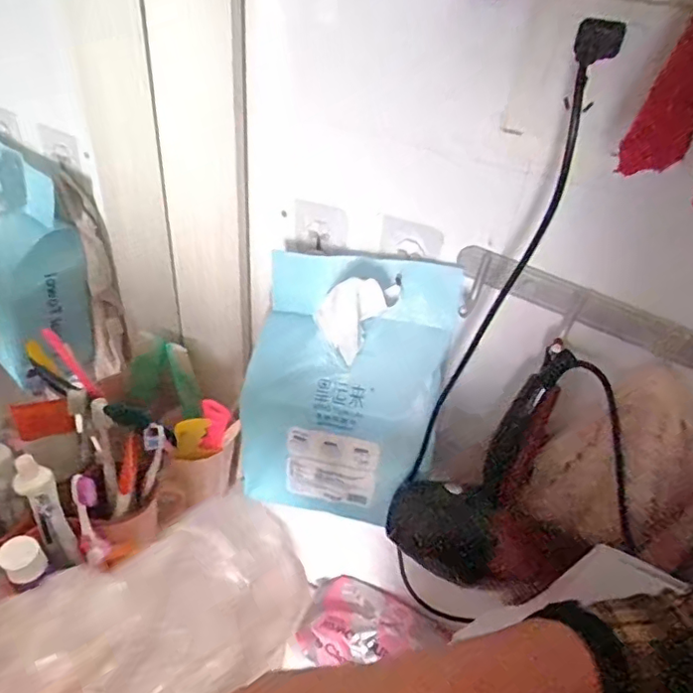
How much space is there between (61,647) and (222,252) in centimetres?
38.9

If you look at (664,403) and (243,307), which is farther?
(243,307)

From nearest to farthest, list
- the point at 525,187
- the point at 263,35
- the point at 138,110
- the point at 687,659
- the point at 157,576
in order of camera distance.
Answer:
1. the point at 687,659
2. the point at 157,576
3. the point at 525,187
4. the point at 263,35
5. the point at 138,110

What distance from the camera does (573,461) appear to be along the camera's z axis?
1.601ft

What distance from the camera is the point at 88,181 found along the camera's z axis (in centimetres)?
64.5

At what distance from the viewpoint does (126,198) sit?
60.6 cm

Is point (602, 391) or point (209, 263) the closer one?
point (602, 391)

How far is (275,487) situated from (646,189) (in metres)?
0.417

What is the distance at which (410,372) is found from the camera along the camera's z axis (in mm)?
502

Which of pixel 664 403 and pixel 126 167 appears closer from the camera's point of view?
pixel 664 403

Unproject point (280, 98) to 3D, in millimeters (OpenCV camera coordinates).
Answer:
(-57, -214, 489)

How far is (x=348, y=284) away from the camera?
0.474m

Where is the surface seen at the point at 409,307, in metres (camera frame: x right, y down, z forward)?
(0.057, -0.035, 0.510)

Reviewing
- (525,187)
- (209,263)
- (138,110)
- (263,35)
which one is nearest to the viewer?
(525,187)

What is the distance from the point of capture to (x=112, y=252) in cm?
66.5

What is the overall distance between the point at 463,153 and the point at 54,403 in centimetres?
48.5

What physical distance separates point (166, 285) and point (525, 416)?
41.3 centimetres

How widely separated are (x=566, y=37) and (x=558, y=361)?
0.231 meters

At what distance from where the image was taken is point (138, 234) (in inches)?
24.64

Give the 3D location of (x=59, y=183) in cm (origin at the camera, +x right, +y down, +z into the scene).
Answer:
(-33.2, -18.9, 65.5)

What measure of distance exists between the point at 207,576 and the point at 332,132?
0.358 m

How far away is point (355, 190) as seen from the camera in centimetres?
49.6

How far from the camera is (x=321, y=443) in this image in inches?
20.98
